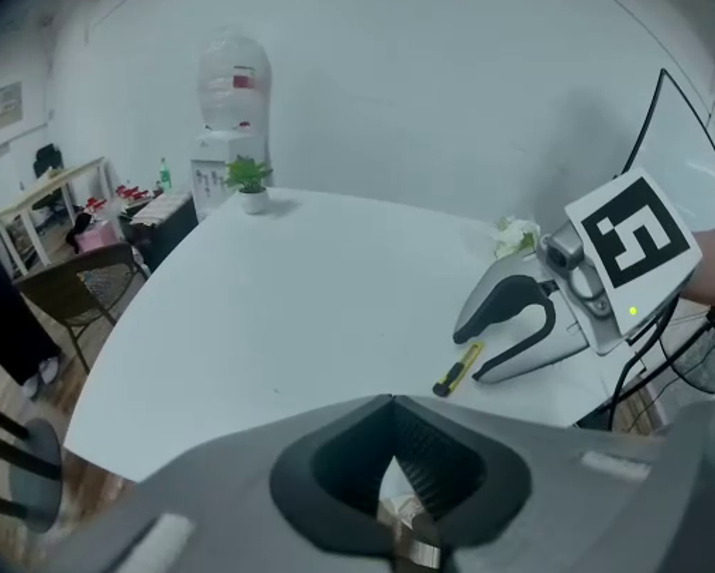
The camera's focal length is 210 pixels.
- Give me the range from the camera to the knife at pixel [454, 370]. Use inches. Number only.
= 7.5
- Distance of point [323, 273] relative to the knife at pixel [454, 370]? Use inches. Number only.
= 8.1
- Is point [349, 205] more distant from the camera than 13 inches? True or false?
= true
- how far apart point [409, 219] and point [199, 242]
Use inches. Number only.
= 17.2
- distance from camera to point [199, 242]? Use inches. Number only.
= 12.3
